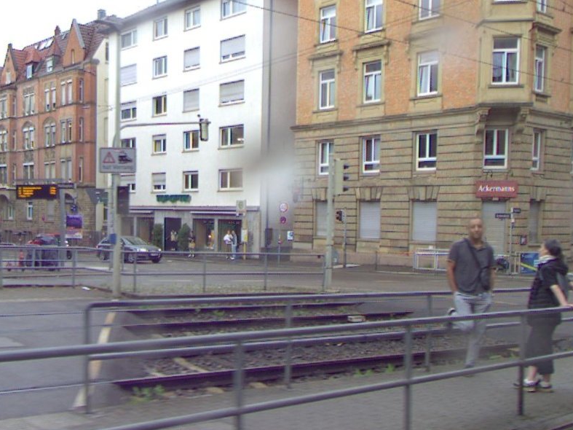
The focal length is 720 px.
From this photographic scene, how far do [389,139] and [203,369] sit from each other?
32711 millimetres

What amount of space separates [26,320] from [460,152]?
29.9m

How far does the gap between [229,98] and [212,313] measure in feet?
117

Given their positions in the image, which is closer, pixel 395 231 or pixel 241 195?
pixel 395 231

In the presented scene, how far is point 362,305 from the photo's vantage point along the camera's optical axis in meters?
16.4

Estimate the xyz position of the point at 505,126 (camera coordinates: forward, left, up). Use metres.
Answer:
(37.12, -10.00, 3.98)

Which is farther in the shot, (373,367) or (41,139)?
(41,139)

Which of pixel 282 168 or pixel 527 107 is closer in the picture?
pixel 527 107

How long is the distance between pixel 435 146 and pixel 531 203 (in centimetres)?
549

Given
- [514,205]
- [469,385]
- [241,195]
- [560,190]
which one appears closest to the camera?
[469,385]

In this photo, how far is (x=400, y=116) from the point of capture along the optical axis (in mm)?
39517

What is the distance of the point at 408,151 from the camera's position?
39.2 m

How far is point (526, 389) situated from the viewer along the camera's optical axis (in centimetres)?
805

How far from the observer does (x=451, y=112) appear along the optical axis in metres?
37.5

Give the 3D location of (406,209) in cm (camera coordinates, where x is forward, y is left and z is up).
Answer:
(3935, -594, 22)

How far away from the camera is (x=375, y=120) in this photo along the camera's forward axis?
40.5 metres

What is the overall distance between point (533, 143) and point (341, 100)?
32.2 ft

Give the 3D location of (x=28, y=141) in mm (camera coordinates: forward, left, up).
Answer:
(67683, 25305, 7119)

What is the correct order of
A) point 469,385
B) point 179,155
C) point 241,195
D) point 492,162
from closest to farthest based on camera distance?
point 469,385 → point 492,162 → point 241,195 → point 179,155

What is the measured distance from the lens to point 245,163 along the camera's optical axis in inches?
1851

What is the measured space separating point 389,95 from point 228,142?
12397 millimetres

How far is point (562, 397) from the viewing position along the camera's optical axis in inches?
303

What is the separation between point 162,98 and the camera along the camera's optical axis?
52.9 metres
